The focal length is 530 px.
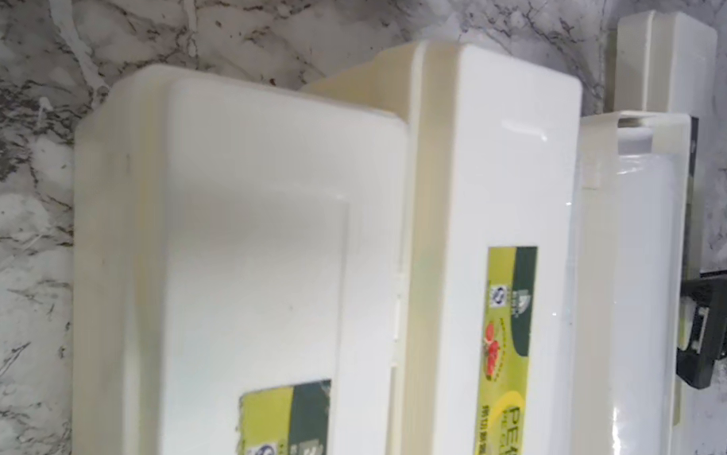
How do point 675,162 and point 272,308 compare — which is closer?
point 272,308

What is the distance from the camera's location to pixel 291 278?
0.132m

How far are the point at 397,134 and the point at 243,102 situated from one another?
49 mm

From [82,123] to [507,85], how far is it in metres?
0.138

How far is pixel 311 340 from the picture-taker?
13.8 centimetres

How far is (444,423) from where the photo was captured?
0.574 feet

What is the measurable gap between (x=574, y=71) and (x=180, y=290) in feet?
1.113

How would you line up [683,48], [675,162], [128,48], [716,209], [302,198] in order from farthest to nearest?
[716,209], [683,48], [675,162], [128,48], [302,198]

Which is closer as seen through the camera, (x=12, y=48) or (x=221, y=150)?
(x=221, y=150)

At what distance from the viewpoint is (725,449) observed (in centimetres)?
65.3

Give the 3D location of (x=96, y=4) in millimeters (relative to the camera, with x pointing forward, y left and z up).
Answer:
(177, 94, 73)

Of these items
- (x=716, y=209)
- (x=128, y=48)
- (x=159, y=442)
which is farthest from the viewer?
(x=716, y=209)

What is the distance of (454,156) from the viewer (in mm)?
171

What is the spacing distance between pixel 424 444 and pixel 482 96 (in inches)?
4.10

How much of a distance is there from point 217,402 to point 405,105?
10.4 cm

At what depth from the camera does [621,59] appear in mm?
415

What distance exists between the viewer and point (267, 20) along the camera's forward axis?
223mm

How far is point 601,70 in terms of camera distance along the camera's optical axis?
0.405m

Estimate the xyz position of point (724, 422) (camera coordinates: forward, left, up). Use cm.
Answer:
(64.7, -38.5, -20.3)

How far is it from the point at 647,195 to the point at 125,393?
0.992ft

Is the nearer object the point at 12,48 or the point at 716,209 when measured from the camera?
the point at 12,48

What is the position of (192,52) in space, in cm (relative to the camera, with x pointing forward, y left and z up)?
(20.2, 6.7, 6.3)

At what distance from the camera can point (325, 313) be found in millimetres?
140
